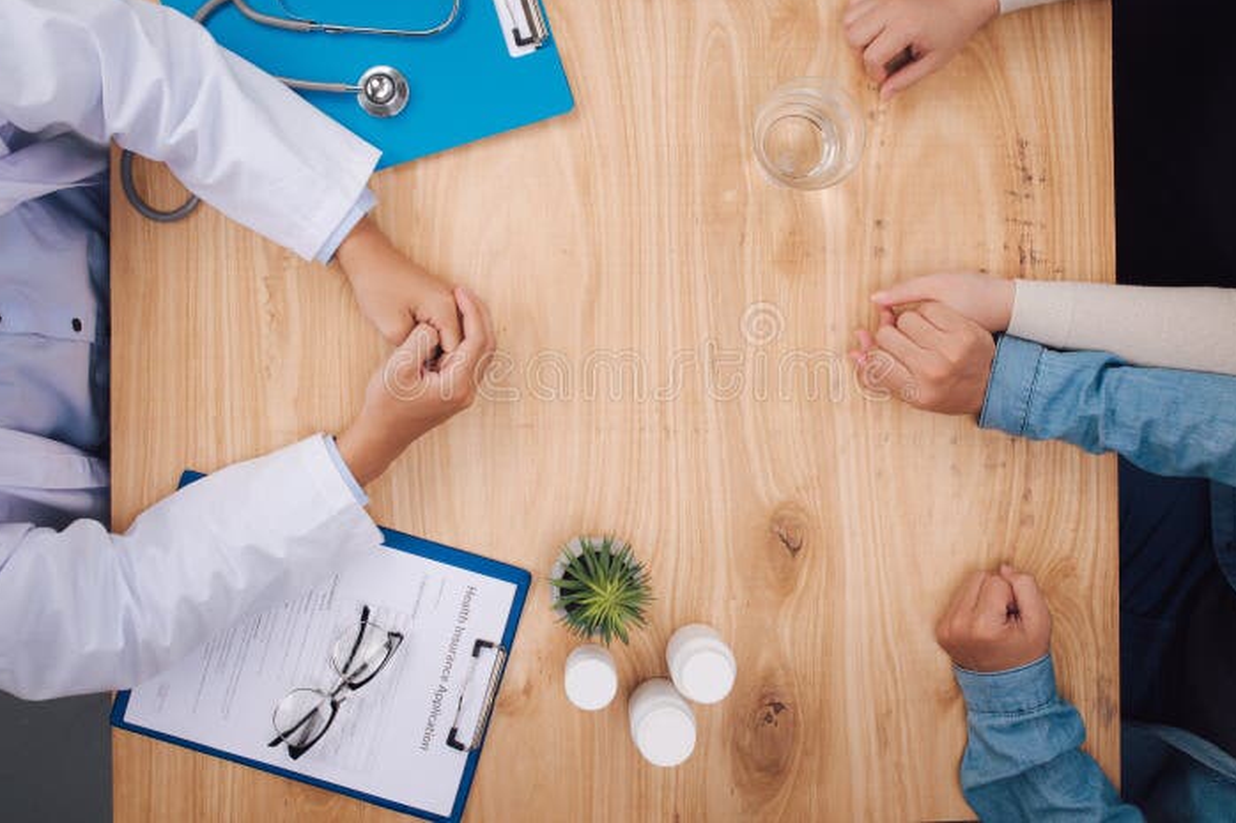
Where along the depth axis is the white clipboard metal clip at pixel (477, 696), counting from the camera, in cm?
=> 77.0 cm
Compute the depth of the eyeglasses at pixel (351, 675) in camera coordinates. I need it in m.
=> 0.767 m
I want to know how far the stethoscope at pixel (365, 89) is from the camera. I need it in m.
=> 0.763 m
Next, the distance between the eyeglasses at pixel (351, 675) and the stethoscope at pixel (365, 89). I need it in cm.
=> 49.3 cm
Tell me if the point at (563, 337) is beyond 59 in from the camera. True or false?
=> false
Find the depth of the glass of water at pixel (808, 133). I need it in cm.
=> 79.2 cm
